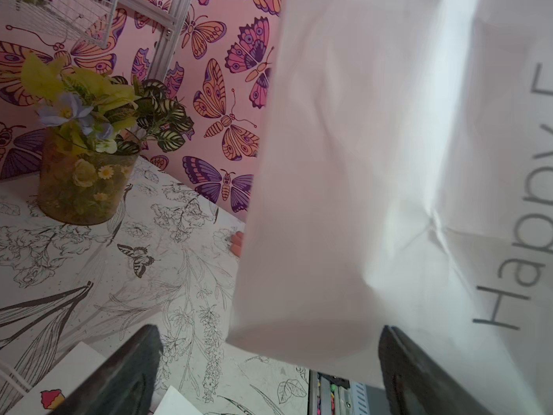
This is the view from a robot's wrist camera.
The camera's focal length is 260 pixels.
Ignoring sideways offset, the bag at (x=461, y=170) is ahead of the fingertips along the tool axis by 2.9 cm.
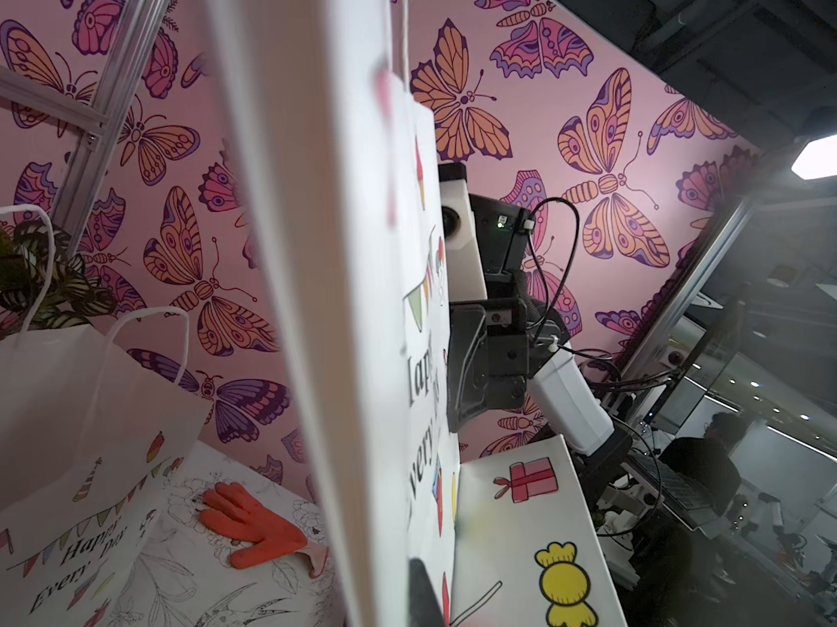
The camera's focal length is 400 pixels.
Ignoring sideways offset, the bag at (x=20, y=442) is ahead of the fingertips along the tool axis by 22.1 cm.
